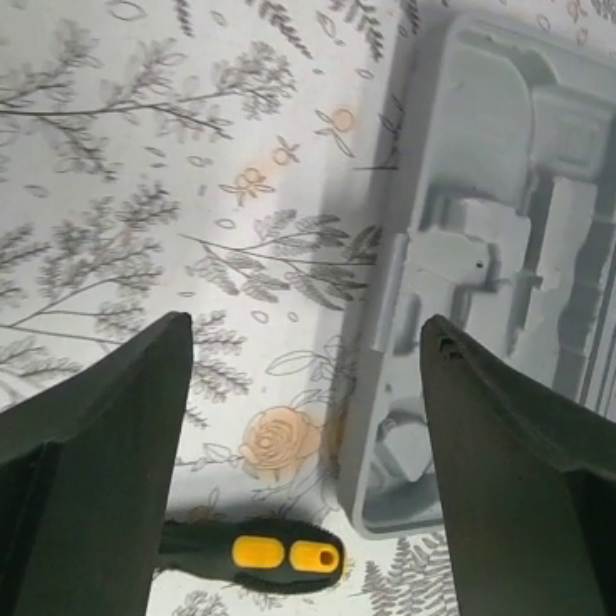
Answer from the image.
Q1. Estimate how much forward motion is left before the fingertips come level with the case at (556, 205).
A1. approximately 10.5 cm

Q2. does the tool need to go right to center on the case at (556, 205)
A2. yes

